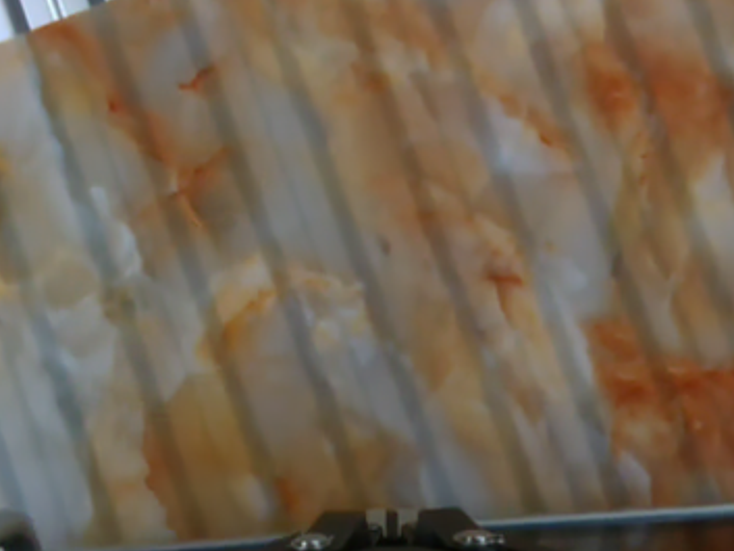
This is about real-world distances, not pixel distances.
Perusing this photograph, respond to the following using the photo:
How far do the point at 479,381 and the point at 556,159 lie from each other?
0.12 meters

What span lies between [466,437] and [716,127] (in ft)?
0.65

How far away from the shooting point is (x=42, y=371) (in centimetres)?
47.8

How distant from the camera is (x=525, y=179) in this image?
1.541ft

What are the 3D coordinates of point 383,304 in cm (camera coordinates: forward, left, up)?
(47.1, -0.8, -1.5)

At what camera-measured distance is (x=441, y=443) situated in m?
0.47

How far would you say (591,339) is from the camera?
0.47m

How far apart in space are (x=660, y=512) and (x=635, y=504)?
0.49 inches

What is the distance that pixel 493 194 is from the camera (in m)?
0.47

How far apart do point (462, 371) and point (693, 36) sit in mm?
204

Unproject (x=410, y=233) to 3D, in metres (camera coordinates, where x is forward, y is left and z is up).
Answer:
(0.471, -0.022, 0.021)

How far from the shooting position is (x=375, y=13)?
0.48 meters

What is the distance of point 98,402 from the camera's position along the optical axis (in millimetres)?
476

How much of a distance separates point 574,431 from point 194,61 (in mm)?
267

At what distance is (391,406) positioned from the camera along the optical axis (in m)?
0.47

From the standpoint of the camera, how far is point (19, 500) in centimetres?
47.6

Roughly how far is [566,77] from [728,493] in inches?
8.72

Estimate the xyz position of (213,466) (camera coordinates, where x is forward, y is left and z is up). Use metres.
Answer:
(0.471, 0.077, -0.096)
